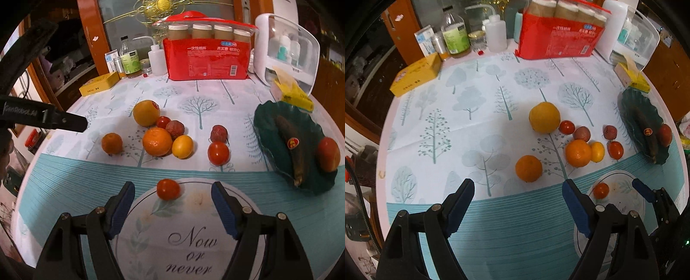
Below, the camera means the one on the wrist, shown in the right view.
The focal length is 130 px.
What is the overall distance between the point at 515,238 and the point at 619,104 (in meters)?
0.401

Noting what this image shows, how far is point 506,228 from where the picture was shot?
17.9 centimetres

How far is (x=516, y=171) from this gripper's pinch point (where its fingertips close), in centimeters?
5.7

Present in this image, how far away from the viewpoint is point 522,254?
0.162 metres

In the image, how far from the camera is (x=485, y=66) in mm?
310

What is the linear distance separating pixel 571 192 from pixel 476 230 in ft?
0.560

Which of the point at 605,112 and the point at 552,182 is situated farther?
the point at 605,112

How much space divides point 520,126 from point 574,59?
31.2 cm

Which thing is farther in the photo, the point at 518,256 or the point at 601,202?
the point at 601,202

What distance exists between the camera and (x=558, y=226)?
0.179 metres

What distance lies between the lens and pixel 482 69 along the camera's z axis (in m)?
0.306

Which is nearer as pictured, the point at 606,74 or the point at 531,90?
the point at 531,90

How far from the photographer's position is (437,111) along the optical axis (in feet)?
0.846

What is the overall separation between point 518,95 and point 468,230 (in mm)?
276

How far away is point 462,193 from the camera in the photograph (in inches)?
3.49

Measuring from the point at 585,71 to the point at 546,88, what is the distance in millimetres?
166

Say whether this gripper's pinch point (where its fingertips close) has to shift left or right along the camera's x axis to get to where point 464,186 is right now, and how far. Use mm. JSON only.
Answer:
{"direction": "left", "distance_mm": 42}

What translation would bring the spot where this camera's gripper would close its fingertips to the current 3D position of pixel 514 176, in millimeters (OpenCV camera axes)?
(-4, 15, 78)

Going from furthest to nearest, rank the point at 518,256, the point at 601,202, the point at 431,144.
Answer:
the point at 431,144, the point at 601,202, the point at 518,256

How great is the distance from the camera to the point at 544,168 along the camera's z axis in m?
0.213

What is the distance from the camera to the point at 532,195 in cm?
19.8

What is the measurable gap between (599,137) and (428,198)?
0.353 metres

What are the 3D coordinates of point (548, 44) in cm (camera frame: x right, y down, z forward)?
(8.3, -26.7, 26.2)

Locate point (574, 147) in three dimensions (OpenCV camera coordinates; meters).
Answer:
(0.088, 0.002, 0.190)

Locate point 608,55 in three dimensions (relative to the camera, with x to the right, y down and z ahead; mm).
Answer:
(335, -331, 308)

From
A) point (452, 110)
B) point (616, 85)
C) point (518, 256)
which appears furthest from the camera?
point (616, 85)

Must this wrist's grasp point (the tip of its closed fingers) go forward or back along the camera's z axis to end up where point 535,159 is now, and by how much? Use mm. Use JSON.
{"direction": "forward", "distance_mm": 58}
